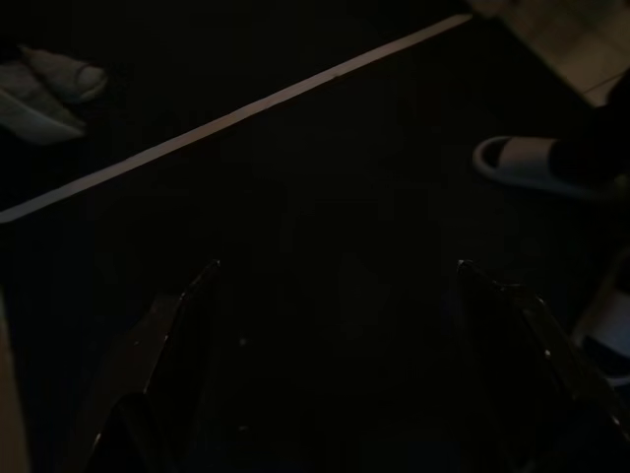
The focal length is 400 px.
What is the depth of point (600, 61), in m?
0.80
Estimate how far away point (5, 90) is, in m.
0.58
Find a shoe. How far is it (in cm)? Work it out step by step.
Position in the image: (33, 115)
Endpoints: (11, 130), (50, 91)
Apparent span = sqrt((50 - 11)^2 + (130 - 91)^2) = 55 px
True span: about 8.7 cm
Distance from the camera = focal length * true span / apparent span = 400 * 8.7 / 55 = 63.3 cm
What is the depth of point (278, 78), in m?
0.79
